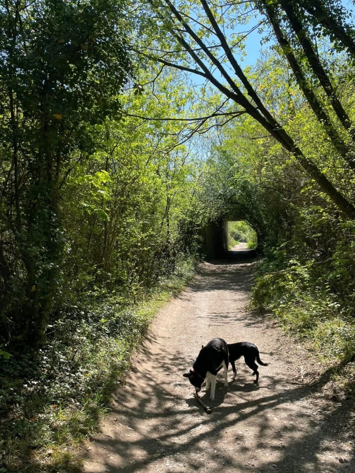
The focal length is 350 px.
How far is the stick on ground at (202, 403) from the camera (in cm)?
466.8
